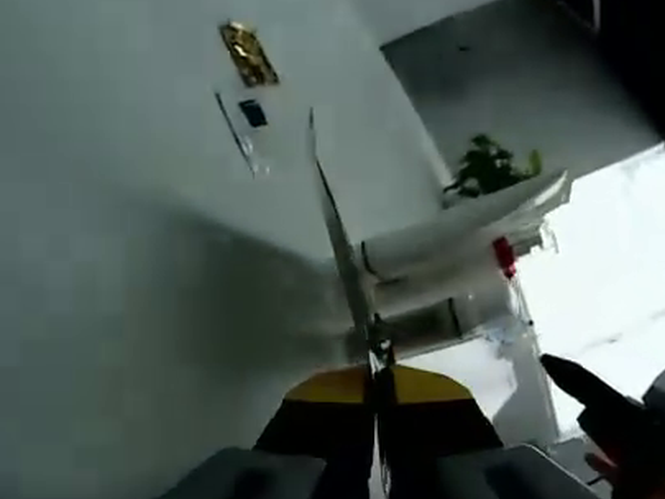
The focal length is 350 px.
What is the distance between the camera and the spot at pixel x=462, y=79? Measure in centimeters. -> 280.4 centimeters
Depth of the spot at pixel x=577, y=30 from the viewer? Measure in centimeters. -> 228.1 centimeters
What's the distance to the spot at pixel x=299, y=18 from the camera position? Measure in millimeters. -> 410 millimeters
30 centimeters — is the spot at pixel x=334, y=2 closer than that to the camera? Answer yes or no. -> no
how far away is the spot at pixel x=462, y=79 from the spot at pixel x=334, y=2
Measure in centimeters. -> 263.9 centimeters
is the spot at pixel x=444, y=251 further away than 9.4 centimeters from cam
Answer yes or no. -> yes
